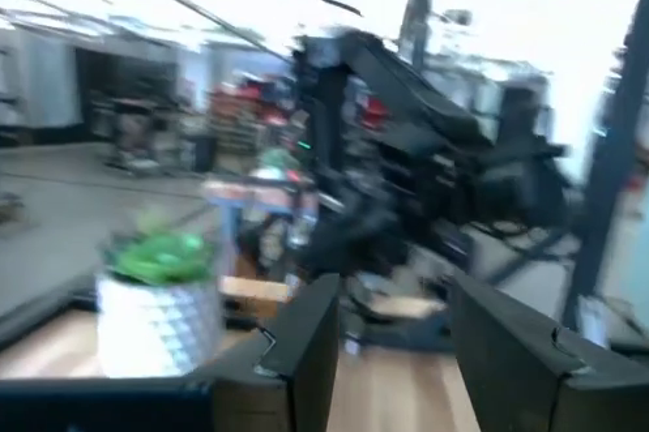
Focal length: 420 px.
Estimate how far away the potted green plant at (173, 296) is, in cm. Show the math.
Physical span ≈ 12.7 cm
Edges: (98, 298), (217, 296)
Span in pixels = sqrt((217 - 98)^2 + (298 - 296)^2) = 119 px
Distance from the camera = focal length * physical span / span in pixels = 420 * 12.7 / 119 = 44.8 cm
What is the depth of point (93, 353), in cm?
52.8
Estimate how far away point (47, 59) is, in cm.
491.9
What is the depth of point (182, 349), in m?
0.470
